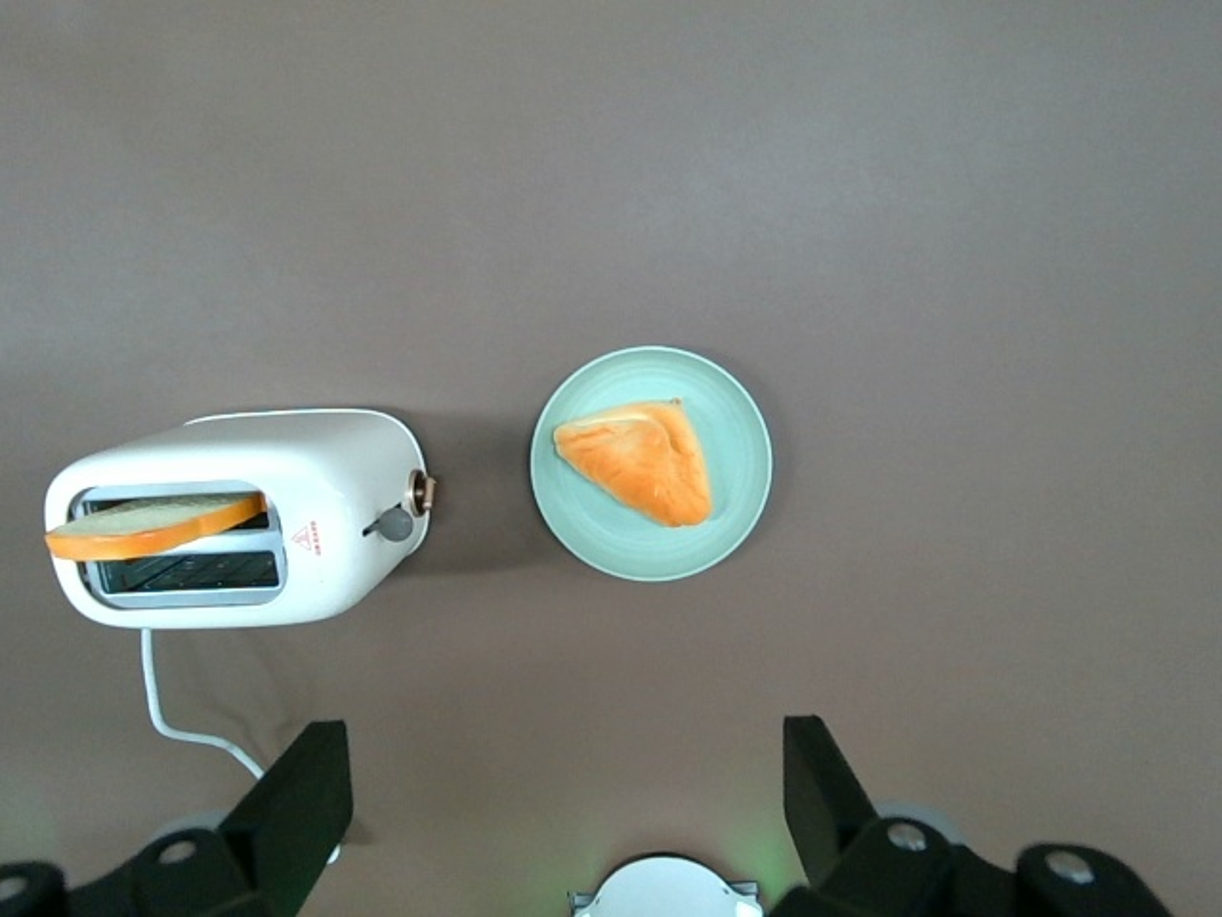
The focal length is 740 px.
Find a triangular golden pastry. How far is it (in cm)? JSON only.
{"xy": [634, 461], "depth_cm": 58.4}
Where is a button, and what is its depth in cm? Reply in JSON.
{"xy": [396, 522], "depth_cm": 51.1}
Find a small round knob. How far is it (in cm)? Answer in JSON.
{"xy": [422, 490], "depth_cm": 60.5}
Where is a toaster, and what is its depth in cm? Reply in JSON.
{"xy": [338, 495], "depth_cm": 48.7}
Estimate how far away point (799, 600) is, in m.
0.65
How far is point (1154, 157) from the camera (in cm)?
56.4
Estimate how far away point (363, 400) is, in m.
0.63
